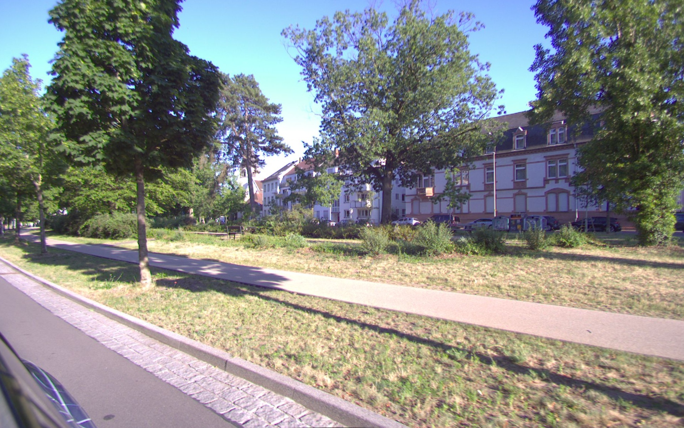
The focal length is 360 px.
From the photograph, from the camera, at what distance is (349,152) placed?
121ft

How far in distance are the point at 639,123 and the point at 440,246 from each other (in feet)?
28.1

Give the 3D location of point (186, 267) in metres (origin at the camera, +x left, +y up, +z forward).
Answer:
(4.82, -1.69, 11.38)

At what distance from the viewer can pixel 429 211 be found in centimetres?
5239

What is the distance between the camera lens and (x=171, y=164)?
26.9ft

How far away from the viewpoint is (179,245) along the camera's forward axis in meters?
18.9

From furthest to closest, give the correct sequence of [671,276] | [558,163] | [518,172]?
[518,172]
[558,163]
[671,276]

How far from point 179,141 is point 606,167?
1635cm

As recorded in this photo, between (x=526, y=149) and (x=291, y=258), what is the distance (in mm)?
39882

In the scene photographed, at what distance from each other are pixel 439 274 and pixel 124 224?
956 inches

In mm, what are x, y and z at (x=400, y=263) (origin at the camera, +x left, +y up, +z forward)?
(-1904, -1462, 10565)

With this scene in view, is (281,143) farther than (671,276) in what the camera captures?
Yes

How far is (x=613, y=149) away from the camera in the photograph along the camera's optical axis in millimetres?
14765

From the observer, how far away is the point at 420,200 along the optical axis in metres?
53.6

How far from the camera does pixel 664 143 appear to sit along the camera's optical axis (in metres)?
11.9

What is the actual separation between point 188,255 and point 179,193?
18.6 meters

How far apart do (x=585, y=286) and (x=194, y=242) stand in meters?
18.7

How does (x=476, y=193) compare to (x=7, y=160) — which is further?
(x=476, y=193)

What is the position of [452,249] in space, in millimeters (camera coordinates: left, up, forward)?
(-3603, -1119, 11051)

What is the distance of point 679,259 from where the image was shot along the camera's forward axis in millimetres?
10279

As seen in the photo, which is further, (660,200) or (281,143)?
(281,143)

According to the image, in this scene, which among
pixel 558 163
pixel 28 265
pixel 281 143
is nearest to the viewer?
pixel 28 265

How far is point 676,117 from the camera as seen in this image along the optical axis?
11.6m
